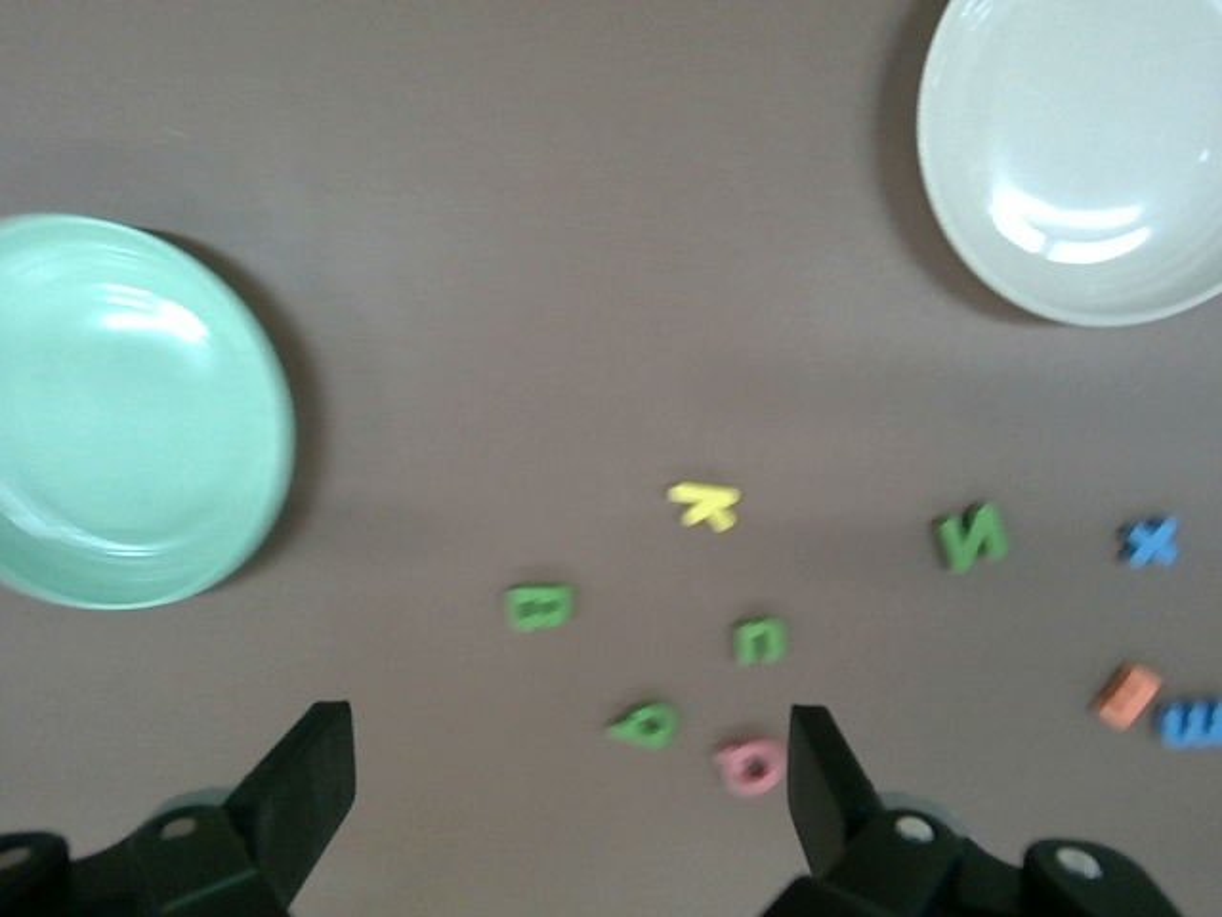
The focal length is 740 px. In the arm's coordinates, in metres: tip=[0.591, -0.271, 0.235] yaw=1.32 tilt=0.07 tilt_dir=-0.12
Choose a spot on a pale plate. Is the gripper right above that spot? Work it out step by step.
Pale plate: pixel (1072, 113)
Going straight down, the gripper lands at: (593, 510)
Gap right in the image: about 0.238 m
Gap up in the image: about 0.194 m
Image right, in the arm's axes = (cos(yaw), sin(yaw)) = (cos(1.32), sin(1.32)) = (0.248, 0.969)
Image up, in the arm's axes = (-sin(yaw), cos(yaw)) = (-0.969, 0.248)
Move = gap right * image right + gap up * image up = 0.238 * (0.248, 0.969) + 0.194 * (-0.969, 0.248) = (-0.129, 0.279) m
Goal = tip + move = (0.591, -0.271) + (-0.129, 0.279) = (0.462, 0.008) m
Length of the move = sqrt((-0.129)^2 + 0.279^2) = 0.307 m
Lined up (within 0.02 m)? 0.307 >= 0.02, so no
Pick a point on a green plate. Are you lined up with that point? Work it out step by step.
Green plate: pixel (146, 405)
Going straight down, the gripper lands at: (593, 510)
Gap right in the image: about -0.234 m
Gap up in the image: about 0.063 m
Image right, in the arm's axes = (cos(yaw), sin(yaw)) = (cos(1.32), sin(1.32)) = (0.248, 0.969)
Image up, in the arm's axes = (-sin(yaw), cos(yaw)) = (-0.969, 0.248)
Move = gap right * image right + gap up * image up = -0.234 * (0.248, 0.969) + 0.063 * (-0.969, 0.248) = (-0.119, -0.211) m
Goal = tip + move = (0.591, -0.271) + (-0.119, -0.211) = (0.472, -0.482) m
Length of the move = sqrt((-0.119)^2 + (-0.211)^2) = 0.242 m
Lined up (within 0.02 m)? 0.242 >= 0.02, so no
